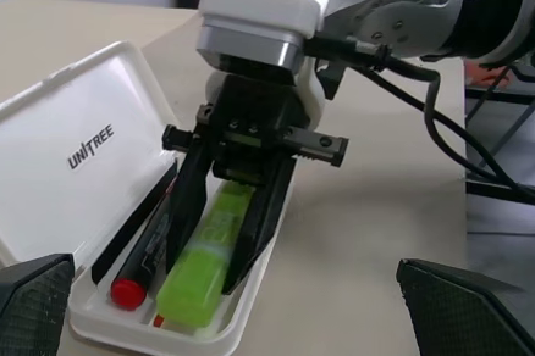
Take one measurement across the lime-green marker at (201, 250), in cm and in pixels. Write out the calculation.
Real size ≈ 2.4 cm
Edge pixels: (186, 244), (229, 262)
Apparent size = √((229 − 186)² + (262 − 244)²) = 47 px
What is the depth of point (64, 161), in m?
0.25
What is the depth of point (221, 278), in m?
0.23
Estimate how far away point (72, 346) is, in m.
0.22
